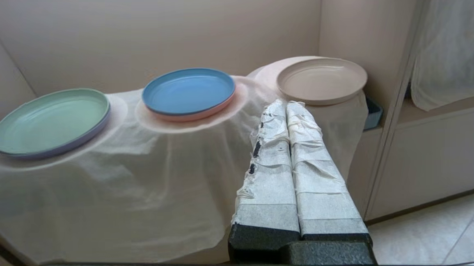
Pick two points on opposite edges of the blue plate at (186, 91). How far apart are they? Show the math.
Real size ≈ 19.6 cm
Edges: (142, 99), (234, 83)
Size in pixels = sqrt((234 - 142)^2 + (99 - 83)^2) = 93 px
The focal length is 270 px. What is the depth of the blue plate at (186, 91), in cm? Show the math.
Depth = focal length * real size / size in pixels = 270 * 19.6 / 93 = 56.9 cm
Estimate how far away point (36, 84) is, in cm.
68.8
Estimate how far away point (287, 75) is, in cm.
65.0
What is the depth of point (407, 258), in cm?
76.8
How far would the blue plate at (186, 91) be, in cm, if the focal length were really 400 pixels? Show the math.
Depth = focal length * real size / size in pixels = 400 * 19.6 / 93 = 84.3 cm
